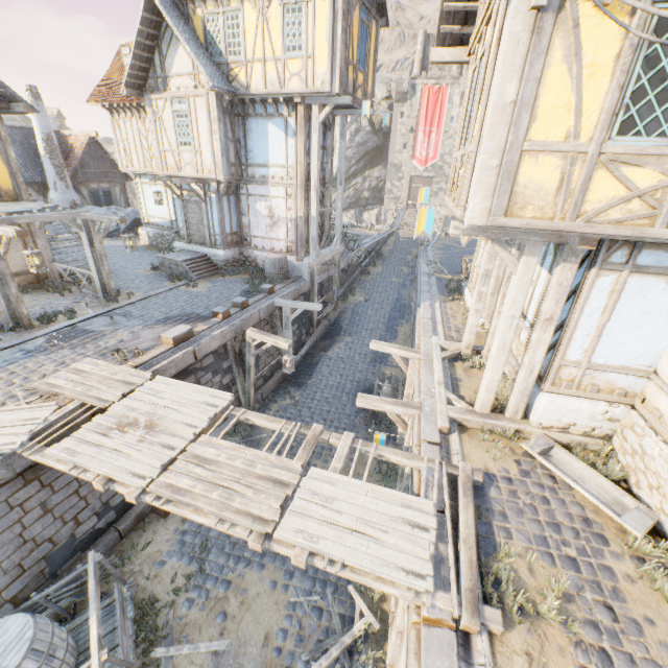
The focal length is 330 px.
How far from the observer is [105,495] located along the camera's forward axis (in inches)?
295

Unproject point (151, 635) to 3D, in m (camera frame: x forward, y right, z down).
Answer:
(6.17, -3.36, 5.56)

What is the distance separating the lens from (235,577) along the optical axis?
7.17m

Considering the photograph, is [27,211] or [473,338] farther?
[27,211]

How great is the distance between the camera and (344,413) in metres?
12.1

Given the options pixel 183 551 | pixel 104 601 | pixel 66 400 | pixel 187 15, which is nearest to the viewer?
pixel 104 601

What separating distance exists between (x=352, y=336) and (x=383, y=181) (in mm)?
36398

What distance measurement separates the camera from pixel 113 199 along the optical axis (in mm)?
25219

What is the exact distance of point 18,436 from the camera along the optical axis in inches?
230

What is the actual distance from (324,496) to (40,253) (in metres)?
9.36

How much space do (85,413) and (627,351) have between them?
10270mm

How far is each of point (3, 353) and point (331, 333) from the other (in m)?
11.7

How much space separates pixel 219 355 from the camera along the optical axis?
415 inches

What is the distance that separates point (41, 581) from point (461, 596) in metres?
7.77

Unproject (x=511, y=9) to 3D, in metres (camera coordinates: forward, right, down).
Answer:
(3.92, 2.09, -3.81)

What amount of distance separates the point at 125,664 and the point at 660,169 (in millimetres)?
9952

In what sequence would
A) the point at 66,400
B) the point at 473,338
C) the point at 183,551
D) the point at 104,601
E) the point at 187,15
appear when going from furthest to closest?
1. the point at 187,15
2. the point at 473,338
3. the point at 183,551
4. the point at 66,400
5. the point at 104,601

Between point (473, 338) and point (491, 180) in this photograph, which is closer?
point (491, 180)

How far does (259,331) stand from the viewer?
33.8ft

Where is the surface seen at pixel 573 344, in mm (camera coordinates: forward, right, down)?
(5957, 4272, 195)

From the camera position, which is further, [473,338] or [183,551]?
[473,338]

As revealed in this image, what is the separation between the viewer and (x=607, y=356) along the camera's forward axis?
5.91 meters

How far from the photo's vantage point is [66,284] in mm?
12883
